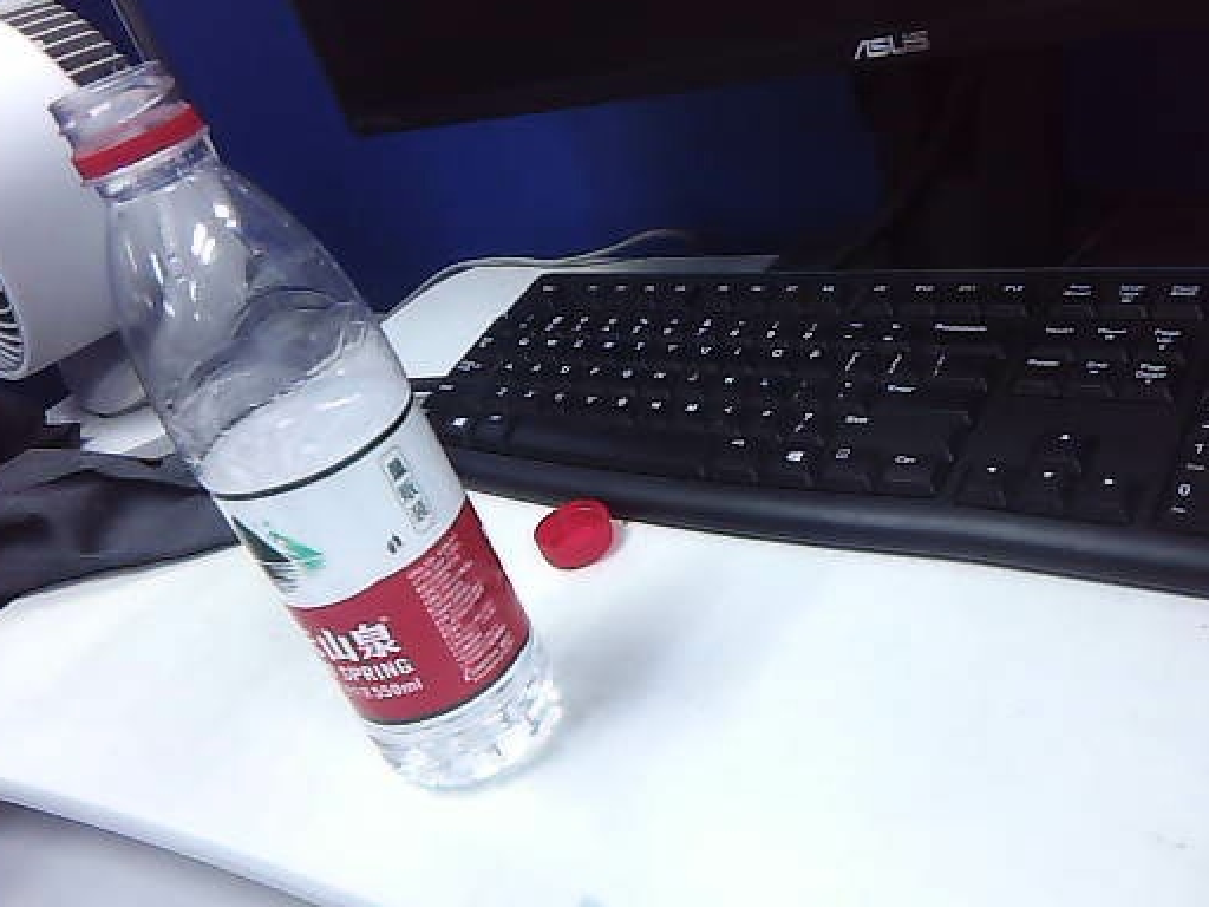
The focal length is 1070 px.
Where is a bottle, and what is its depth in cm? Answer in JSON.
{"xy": [272, 376], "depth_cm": 26.9}
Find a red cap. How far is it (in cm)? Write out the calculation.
Location: (577, 534)
Edge pixels: (544, 556), (609, 513)
Span in the image = √((609 − 544)² + (556 − 513)²) = 78 px
Physical span ≈ 3.3 cm
Depth = focal length × physical span ÷ span in the image = 1070 × 3.3 ÷ 78 = 45.3 cm
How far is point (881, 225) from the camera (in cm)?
49.1
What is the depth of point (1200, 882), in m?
0.265
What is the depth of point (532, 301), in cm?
59.4
